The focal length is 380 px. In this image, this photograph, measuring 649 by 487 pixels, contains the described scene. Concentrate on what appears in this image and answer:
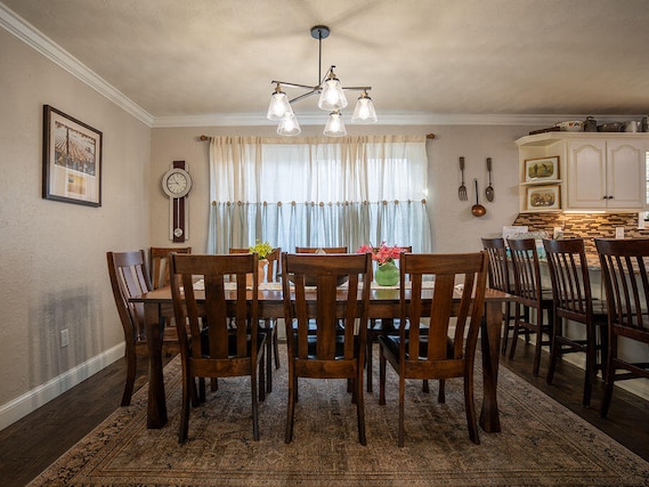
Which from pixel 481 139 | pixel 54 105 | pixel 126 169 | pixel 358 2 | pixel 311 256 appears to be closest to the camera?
pixel 311 256

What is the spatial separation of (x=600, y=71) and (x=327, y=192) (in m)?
2.60

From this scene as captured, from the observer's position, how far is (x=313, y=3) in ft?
7.24

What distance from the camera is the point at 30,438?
2.01 m

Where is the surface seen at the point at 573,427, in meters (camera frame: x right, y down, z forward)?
(1.36, 1.01, 2.13)

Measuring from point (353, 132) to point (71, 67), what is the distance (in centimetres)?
266

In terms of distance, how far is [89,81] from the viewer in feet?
9.95

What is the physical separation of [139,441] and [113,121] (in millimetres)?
2803

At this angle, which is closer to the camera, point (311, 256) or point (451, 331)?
point (311, 256)

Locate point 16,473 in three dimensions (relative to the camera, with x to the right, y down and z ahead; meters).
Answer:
(-1.39, 1.04, 1.68)

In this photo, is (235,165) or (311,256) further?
(235,165)

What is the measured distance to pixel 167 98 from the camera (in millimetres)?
3636

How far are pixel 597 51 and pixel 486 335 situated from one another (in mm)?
2336

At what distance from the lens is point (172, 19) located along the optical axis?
2331 mm

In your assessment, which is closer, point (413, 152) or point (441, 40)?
point (441, 40)

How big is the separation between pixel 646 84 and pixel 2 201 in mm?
5078

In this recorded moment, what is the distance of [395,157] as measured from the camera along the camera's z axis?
4263 mm

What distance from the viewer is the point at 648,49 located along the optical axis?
2824 millimetres

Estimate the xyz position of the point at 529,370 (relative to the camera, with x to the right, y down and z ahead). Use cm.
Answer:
(162, 100, 307)

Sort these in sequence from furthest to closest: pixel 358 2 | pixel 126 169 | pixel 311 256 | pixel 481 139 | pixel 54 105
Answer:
pixel 481 139
pixel 126 169
pixel 54 105
pixel 358 2
pixel 311 256

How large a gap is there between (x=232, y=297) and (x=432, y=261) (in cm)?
110

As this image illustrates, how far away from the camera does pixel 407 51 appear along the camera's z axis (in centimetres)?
280

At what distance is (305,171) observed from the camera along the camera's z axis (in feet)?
14.0
